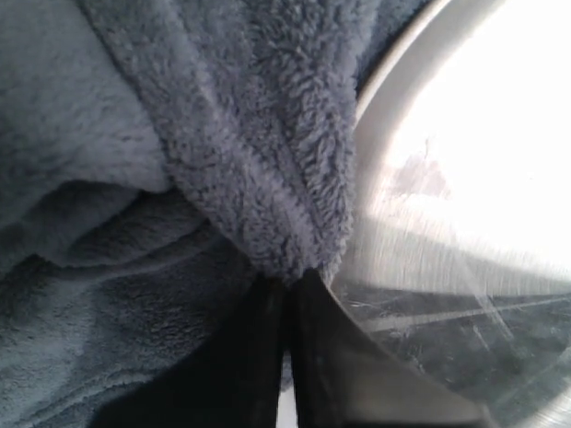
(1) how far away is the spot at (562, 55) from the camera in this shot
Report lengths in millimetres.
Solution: Looks like 133 millimetres.
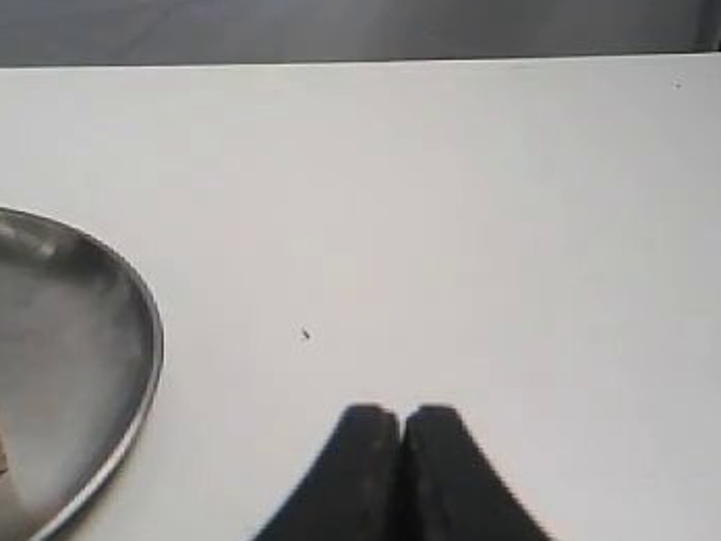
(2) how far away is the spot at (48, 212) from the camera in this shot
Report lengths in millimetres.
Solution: Looks like 516 millimetres.
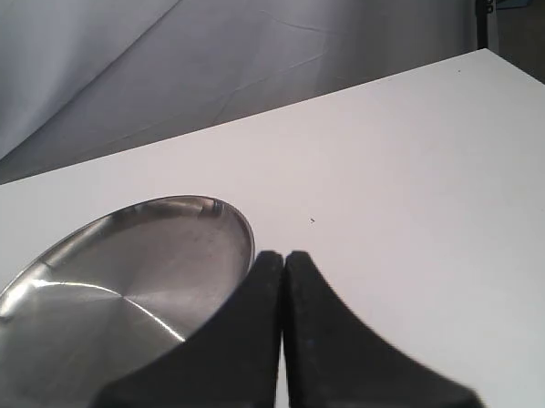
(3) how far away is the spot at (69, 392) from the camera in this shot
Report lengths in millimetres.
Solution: Looks like 350 millimetres.
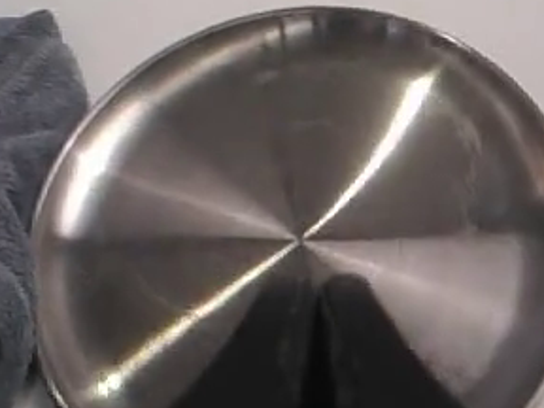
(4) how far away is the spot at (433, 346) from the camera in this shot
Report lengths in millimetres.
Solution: Looks like 419 millimetres.
